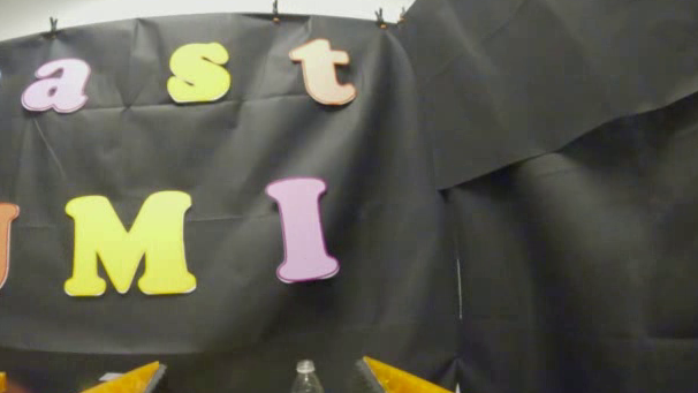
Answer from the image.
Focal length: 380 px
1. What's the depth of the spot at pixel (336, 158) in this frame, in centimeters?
104.5 cm.
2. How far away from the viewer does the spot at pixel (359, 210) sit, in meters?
1.045 m.
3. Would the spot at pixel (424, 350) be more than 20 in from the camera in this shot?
Yes.
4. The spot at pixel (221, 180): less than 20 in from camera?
No.
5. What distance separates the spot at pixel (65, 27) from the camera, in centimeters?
90.9 cm.
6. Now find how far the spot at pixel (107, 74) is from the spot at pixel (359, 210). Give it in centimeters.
91.7 cm.
